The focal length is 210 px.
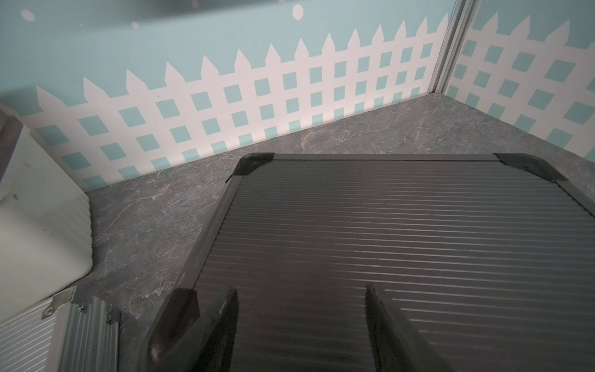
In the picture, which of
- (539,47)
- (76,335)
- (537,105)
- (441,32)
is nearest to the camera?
(76,335)

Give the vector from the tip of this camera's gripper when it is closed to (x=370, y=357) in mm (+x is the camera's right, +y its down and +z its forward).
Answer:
(49, 66, 50)

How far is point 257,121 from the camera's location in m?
0.466

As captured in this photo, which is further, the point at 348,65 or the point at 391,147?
the point at 348,65

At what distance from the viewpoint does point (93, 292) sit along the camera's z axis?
9.73 inches

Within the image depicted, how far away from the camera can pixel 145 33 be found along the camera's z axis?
0.316 m

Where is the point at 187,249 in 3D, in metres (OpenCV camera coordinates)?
(-0.151, 0.087, 0.278)

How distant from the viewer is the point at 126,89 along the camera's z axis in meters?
0.345

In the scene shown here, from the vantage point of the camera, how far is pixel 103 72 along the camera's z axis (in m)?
0.322

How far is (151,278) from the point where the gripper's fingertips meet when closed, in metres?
0.250

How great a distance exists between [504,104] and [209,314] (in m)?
0.675

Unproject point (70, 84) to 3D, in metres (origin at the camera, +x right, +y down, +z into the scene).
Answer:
(-0.349, -0.137, 0.315)

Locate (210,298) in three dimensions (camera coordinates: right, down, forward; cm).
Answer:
(-8.0, 9.8, 18.6)

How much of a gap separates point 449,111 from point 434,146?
14.8 centimetres

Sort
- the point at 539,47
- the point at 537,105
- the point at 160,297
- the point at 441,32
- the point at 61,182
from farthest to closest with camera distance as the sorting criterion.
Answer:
the point at 441,32 > the point at 537,105 > the point at 539,47 > the point at 61,182 > the point at 160,297

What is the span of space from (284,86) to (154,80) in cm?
23.7

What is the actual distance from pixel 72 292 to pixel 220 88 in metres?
0.340

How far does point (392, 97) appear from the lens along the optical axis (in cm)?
56.9

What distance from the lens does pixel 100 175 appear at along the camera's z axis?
40.5cm

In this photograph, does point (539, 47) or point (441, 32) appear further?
point (441, 32)

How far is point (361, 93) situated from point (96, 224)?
58.3 centimetres

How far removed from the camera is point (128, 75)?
0.336 m

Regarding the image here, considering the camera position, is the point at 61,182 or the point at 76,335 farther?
the point at 61,182

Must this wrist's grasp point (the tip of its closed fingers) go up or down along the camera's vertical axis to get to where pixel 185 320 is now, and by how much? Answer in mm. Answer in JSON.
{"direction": "down", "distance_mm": 32}

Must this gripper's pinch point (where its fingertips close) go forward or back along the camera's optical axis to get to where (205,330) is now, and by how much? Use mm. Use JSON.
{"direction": "back", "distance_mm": 27}

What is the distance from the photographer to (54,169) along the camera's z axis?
0.285 m

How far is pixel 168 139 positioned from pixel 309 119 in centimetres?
31.0
